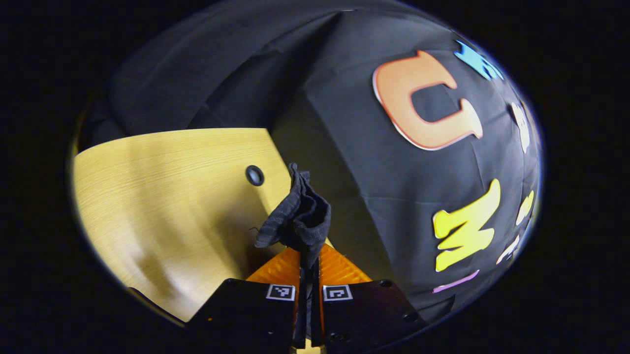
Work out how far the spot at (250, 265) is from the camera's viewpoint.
9.8 inches
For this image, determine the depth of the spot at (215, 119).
18.1 inches
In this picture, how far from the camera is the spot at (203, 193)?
9.6 inches
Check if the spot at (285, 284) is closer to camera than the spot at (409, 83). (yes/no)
yes
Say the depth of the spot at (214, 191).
10.4 inches
